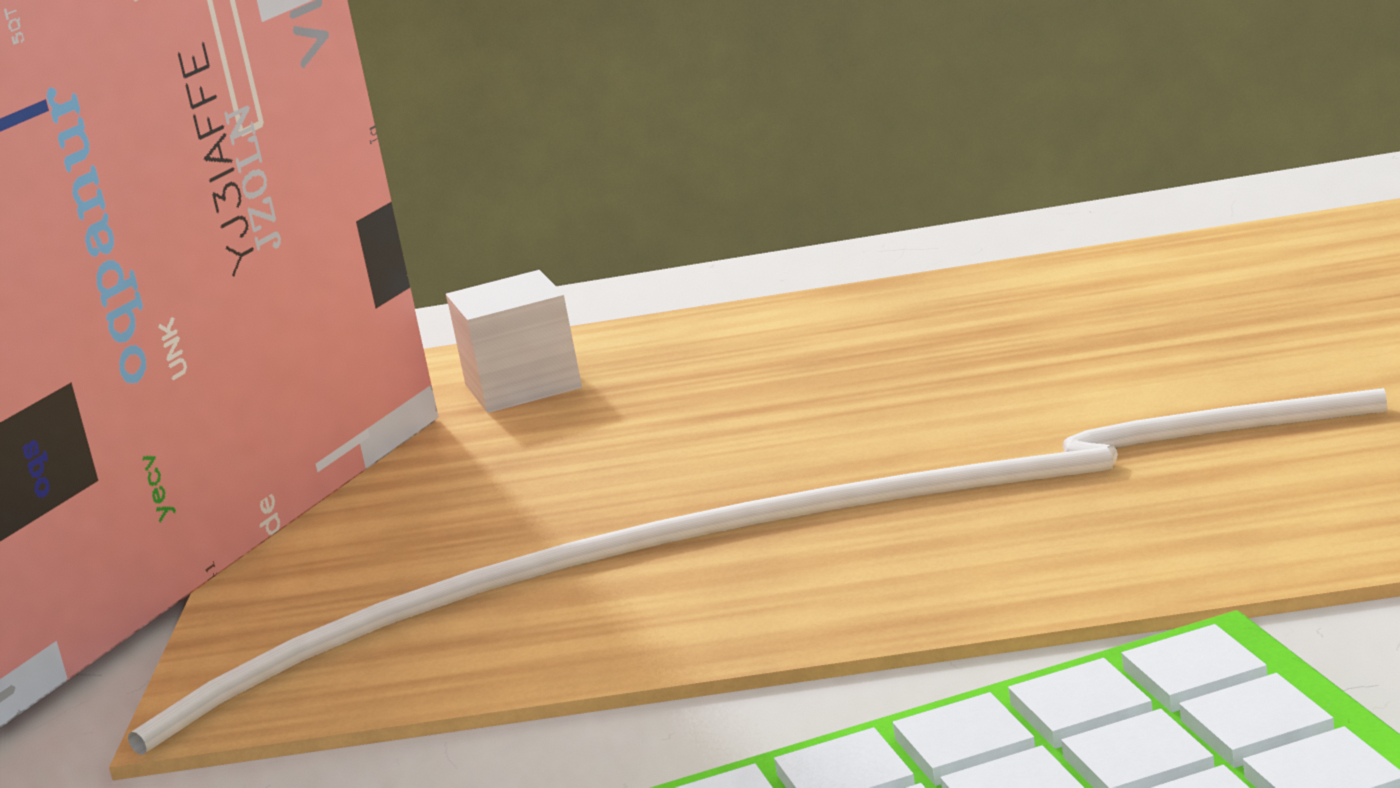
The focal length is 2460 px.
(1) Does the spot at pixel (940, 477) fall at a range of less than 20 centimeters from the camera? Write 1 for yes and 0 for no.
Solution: 0
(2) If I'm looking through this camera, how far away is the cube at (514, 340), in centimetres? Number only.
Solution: 56.2
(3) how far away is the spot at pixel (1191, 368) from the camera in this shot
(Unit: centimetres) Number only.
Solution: 51.9
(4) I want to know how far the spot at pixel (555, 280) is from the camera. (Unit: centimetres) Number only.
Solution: 101.7
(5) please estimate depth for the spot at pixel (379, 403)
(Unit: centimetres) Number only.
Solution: 54.6
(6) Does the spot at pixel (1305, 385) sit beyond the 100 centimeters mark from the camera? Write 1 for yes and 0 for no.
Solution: 0
